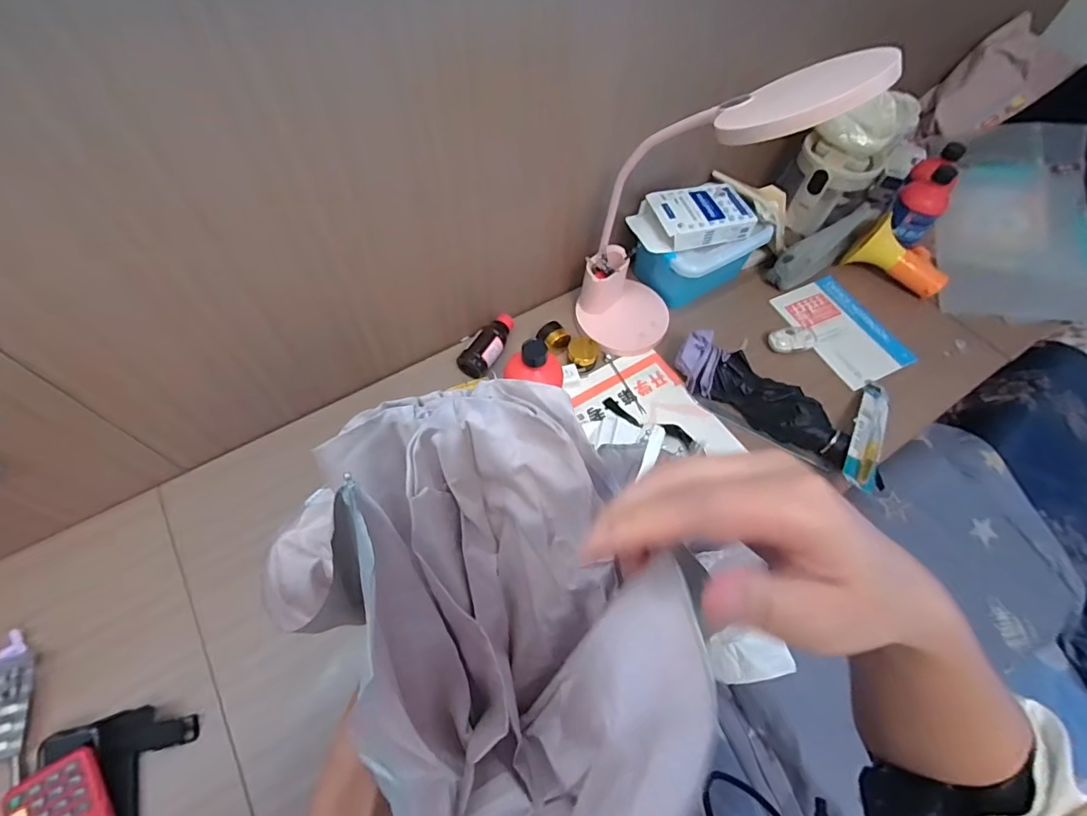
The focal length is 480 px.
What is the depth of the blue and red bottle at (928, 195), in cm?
78.5
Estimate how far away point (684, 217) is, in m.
0.70
